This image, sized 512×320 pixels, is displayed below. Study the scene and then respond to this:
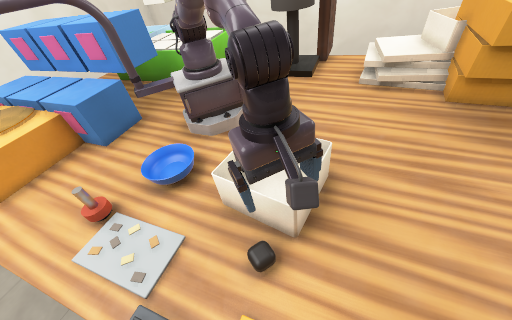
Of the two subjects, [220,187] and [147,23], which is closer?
[220,187]

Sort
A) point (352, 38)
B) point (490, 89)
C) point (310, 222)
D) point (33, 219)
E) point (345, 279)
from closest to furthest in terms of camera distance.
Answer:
1. point (345, 279)
2. point (310, 222)
3. point (33, 219)
4. point (490, 89)
5. point (352, 38)

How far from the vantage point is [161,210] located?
0.559 metres

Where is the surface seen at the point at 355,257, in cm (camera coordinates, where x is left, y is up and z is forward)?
(-18.7, -18.3, 41.5)

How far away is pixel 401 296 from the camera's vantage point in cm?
36.2

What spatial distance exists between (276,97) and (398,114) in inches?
26.66

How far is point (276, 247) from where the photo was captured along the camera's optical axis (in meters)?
0.450

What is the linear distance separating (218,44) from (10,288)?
5.928 feet

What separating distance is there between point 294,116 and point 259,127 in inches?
1.61

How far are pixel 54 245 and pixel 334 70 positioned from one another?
1.160 meters

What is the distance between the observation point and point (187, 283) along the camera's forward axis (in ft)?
1.383

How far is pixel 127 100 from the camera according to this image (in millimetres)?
857

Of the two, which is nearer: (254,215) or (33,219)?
(254,215)

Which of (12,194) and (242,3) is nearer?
(242,3)

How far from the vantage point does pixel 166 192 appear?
603 mm

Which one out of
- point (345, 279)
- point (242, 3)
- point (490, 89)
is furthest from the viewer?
point (490, 89)

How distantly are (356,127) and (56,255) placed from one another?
33.85 inches

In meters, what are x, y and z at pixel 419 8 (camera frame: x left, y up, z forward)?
(-1.352, 1.253, 1.824)

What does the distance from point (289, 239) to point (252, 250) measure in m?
0.088

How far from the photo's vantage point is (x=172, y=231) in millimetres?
510

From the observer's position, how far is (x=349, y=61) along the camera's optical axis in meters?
1.075

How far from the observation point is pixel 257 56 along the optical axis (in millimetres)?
184

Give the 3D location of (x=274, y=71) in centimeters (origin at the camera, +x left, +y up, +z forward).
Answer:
(-1.7, 7.9, 19.7)
